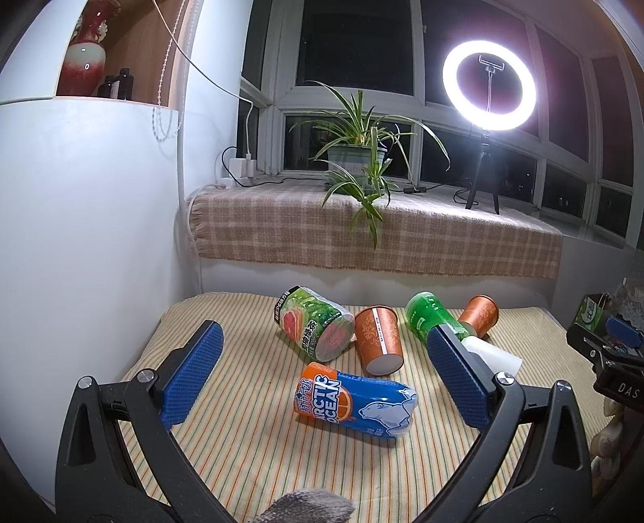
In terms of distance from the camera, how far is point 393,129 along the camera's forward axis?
1090 mm

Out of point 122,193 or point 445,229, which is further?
point 445,229

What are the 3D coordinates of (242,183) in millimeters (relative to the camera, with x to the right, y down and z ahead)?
(-225, -200, 646)

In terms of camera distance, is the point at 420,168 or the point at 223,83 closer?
the point at 223,83

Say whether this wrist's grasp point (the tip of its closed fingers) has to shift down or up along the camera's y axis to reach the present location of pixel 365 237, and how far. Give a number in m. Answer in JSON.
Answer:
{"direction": "up", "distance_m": 0.069}

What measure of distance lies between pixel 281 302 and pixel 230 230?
0.721 ft

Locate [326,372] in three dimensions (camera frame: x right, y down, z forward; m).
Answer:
(0.004, 0.127, 0.247)

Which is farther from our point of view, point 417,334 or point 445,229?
point 445,229

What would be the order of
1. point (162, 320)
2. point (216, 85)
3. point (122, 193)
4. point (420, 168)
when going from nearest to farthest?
point (122, 193) < point (162, 320) < point (216, 85) < point (420, 168)

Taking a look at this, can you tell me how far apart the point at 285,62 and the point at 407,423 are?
139.1 cm

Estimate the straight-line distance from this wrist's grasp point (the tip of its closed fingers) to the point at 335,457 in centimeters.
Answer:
19.2

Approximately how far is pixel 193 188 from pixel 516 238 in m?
0.769

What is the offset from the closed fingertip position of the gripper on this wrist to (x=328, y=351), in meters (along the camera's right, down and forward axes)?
(0.008, 0.101, 0.200)

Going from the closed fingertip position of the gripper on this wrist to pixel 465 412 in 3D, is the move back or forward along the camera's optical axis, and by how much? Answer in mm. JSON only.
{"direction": "back", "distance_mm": 66}

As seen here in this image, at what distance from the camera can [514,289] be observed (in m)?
0.500

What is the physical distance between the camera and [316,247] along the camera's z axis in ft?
1.618

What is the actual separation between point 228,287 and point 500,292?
2.193ft

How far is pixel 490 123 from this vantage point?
17.89 inches

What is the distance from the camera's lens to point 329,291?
531 millimetres

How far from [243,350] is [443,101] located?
1374 millimetres

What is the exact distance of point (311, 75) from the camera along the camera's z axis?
1.007 meters

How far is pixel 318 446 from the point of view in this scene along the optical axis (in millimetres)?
210

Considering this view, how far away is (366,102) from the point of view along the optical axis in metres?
1.022

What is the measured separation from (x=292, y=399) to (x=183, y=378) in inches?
9.70

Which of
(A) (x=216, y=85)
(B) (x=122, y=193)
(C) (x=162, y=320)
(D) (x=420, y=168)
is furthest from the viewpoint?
(D) (x=420, y=168)

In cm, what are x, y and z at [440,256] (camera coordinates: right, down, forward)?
(24.7, 0.2, 48.2)

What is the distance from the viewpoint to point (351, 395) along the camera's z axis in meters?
0.221
